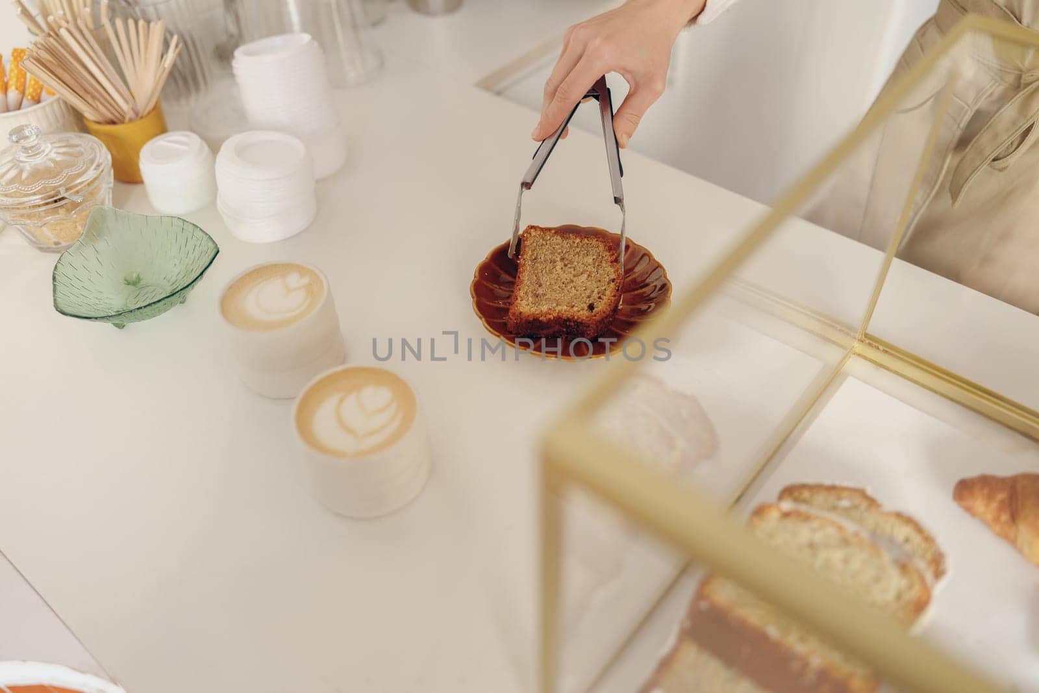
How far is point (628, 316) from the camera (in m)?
0.771
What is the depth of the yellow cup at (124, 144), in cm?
95.3
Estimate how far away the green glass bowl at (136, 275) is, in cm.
78.7
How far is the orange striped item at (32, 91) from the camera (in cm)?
92.7
